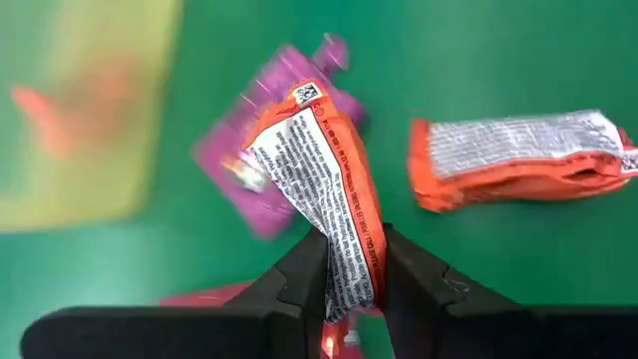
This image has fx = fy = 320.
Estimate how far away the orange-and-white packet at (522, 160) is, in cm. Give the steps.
Physical size: about 3.2 cm
Edges: (520, 118), (525, 199)
Apparent size = sqrt((525 - 520)^2 + (199 - 118)^2) = 81 px
Depth = focal length * physical size / apparent size = 320 * 3.2 / 81 = 12.6 cm
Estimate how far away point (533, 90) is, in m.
0.14
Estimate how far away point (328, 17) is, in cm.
17.2
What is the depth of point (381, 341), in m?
0.14
